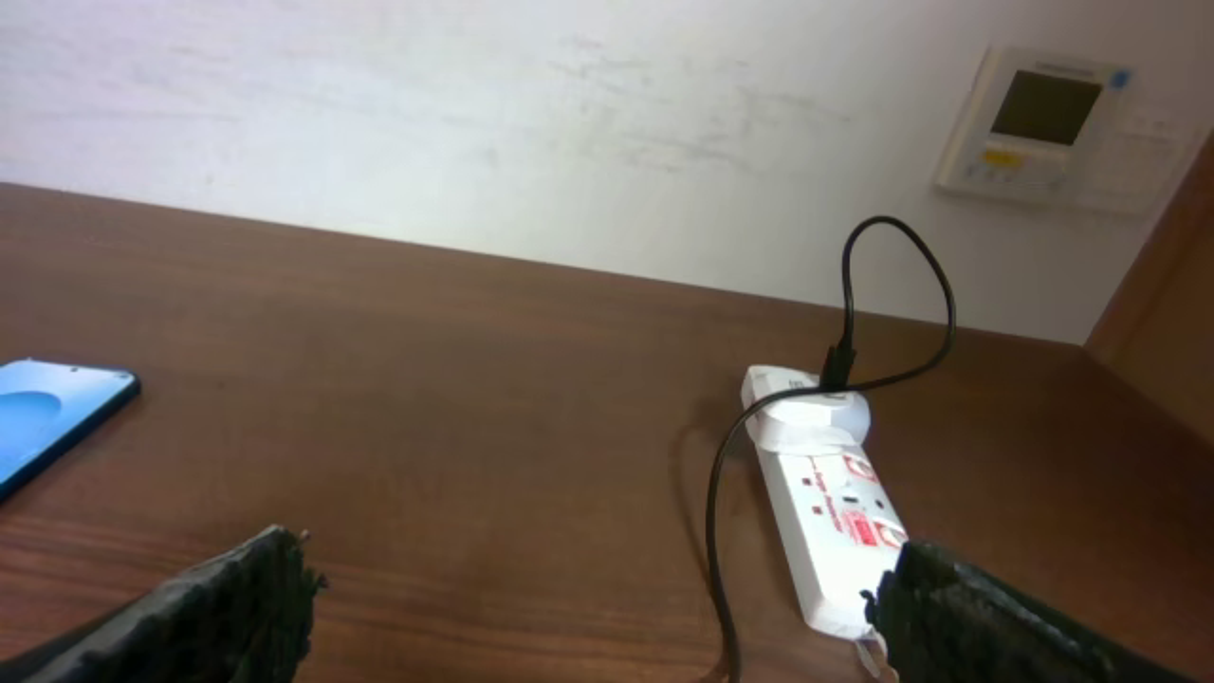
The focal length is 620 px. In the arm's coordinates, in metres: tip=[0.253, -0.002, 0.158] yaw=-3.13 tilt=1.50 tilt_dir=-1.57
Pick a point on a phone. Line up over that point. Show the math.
Phone: at (61, 399)
Spot straight below the gripper: below the image
Error right in the image ≈ -0.276 m
Error up in the image ≈ 0.207 m
Image right, in the arm's axes = (cos(yaw), sin(yaw)) = (cos(-3.13), sin(-3.13)) = (-1.000, -0.012)
Image up, in the arm's axes = (-sin(yaw), cos(yaw)) = (0.012, -1.000)
Move = error right × image right + error up × image up = -0.276 × (-1.000, -0.012) + 0.207 × (0.012, -1.000) = (0.278, -0.204) m
Goal = tip + move = (0.253, -0.002) + (0.278, -0.204) = (0.531, -0.206) m
Distance to move = √(0.278² + (-0.204)²) = 0.345 m
Already lined up (within 0.02 m)? 0.345 ≥ 0.02, so no
